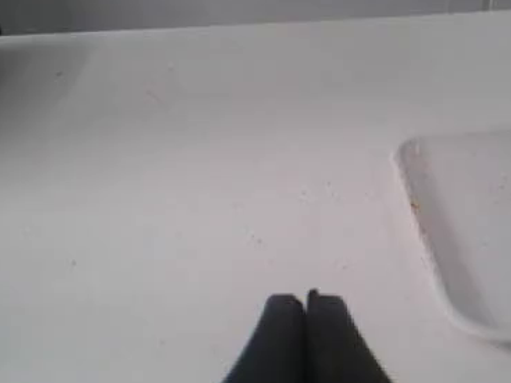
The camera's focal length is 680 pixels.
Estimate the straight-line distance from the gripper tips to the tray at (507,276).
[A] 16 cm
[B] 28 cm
B
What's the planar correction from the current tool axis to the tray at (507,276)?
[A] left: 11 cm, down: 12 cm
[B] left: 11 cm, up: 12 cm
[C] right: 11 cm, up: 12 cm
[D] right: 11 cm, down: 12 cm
D
